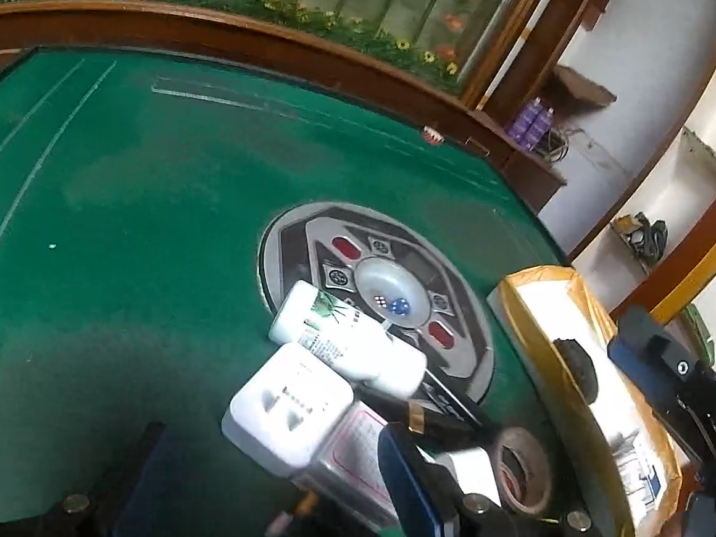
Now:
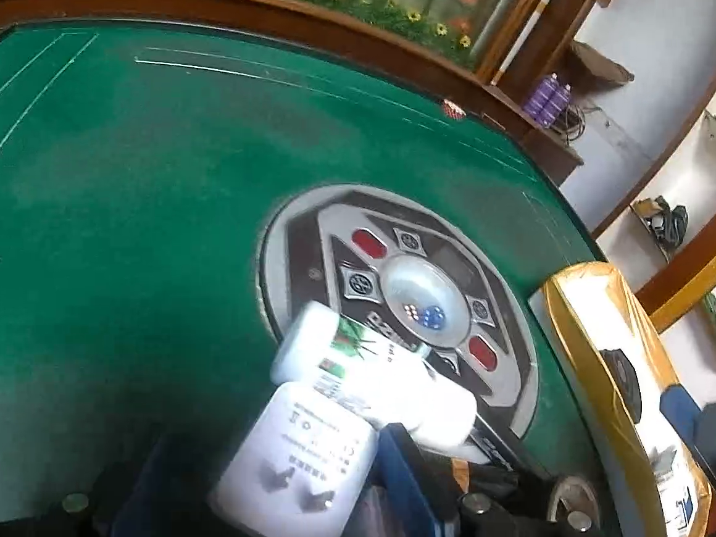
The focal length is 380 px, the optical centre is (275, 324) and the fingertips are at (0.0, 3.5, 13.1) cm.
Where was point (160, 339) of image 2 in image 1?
[182, 311]
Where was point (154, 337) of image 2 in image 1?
[177, 309]
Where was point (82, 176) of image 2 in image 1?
[114, 186]
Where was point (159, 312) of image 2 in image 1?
[181, 291]
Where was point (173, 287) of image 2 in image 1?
[192, 273]
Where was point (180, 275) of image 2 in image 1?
[197, 265]
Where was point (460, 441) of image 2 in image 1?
[414, 389]
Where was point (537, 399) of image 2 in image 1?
[492, 375]
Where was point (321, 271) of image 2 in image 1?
[307, 267]
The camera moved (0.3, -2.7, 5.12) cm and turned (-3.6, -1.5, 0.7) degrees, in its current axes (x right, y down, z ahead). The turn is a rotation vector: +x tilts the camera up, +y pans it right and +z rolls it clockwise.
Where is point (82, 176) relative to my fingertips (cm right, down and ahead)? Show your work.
Match in image 1: (114, 186)
Lens distortion: too large to triangulate
Depth by eye: about 18.4 cm
Right of the camera: about -11.0 cm
Down from the camera: about -8.4 cm
Offset = (right, down, depth) - fingertips = (-11.0, -8.4, 18.4) - (0.0, 3.5, 13.1) = (-11.0, -11.9, 5.3) cm
If I closed now, would that point be between the fingertips? no
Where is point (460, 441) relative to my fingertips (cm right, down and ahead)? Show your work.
Match in image 1: (414, 389)
Lens distortion: too large to triangulate
Depth by eye: about 13.8 cm
Right of the camera: about 7.6 cm
Down from the camera: about 4.8 cm
Offset = (right, down, depth) - fingertips = (7.6, 4.8, 13.8) - (0.0, 3.5, 13.1) = (7.6, 1.3, 0.7) cm
If I closed now, would that point be between the fingertips? no
